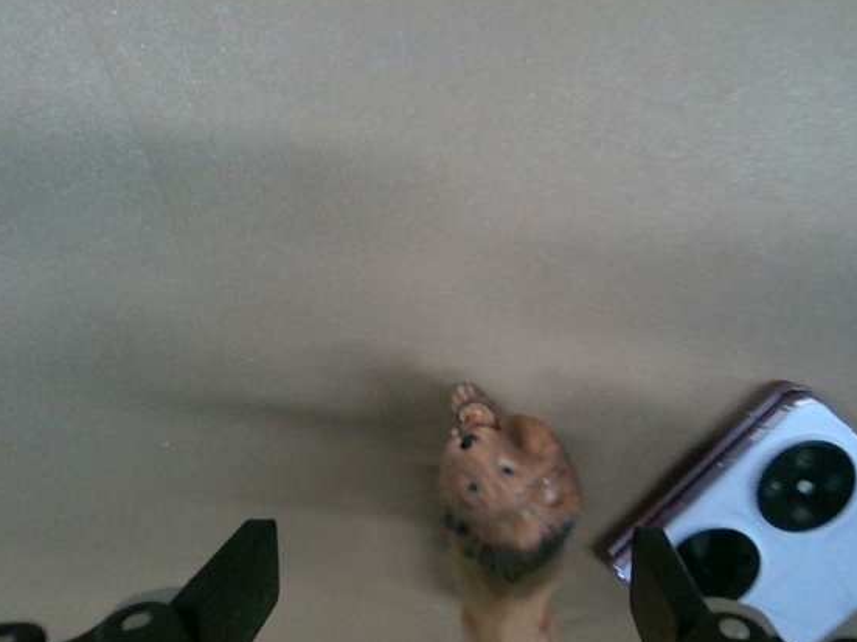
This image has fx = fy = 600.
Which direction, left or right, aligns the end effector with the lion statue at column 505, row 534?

right

